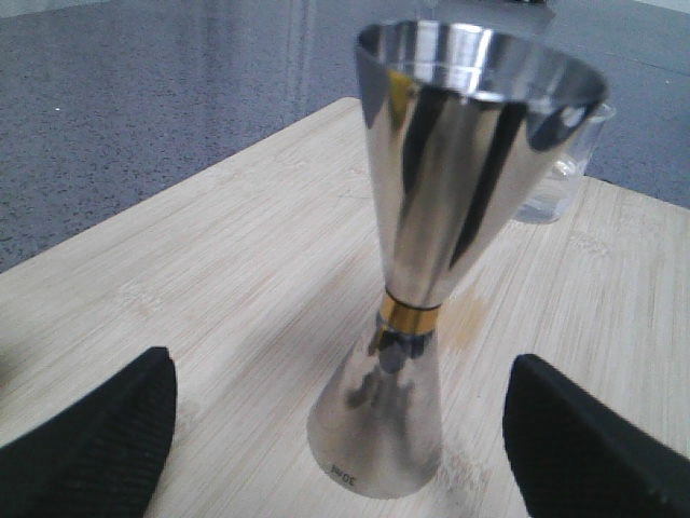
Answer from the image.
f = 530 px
The estimated depth of the surface at (126, 43) from the camera is 47 cm.
The distance between the lens and the jigger seen at (431, 271) is 12 cm.
The distance of the surface at (242, 249) from the jigger seen at (431, 271) is about 13 cm.
Between the surface at (388, 494) and the surface at (589, 343), the object deeper in the scene is the surface at (589, 343).
From the look of it, the surface at (81, 95) is 37 cm from the camera.
The z-distance from the camera to the surface at (242, 249) is 23 cm.
Taking depth into account, the surface at (589, 343) and the surface at (654, 191) are 22 cm apart.
From where the picture was taken, the surface at (123, 499) is about 9 cm away.
